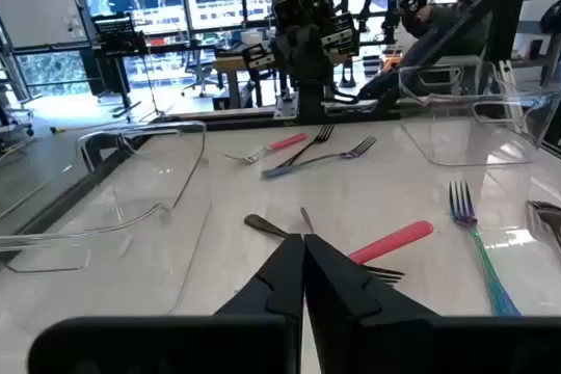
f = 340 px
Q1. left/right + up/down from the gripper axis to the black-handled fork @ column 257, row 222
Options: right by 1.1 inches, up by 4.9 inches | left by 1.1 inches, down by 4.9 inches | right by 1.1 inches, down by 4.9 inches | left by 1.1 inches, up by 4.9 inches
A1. left by 1.1 inches, down by 4.9 inches

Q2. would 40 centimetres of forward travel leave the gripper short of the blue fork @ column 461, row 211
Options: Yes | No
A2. No

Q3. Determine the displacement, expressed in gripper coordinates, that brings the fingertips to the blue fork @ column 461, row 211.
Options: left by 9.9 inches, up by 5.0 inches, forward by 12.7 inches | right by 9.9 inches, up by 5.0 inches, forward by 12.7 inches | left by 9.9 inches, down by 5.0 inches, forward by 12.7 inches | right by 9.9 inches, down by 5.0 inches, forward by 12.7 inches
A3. right by 9.9 inches, down by 5.0 inches, forward by 12.7 inches

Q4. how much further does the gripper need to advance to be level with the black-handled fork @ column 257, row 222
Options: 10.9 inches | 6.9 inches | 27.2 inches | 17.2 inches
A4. 10.9 inches

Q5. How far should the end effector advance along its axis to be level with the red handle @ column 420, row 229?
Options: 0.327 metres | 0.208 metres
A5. 0.208 metres

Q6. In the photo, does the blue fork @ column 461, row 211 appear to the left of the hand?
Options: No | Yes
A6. No

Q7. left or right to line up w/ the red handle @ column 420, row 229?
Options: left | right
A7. right

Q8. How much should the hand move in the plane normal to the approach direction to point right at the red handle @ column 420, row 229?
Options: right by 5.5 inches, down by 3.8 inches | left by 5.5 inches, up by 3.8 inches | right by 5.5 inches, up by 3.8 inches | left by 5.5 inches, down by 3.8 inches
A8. right by 5.5 inches, down by 3.8 inches

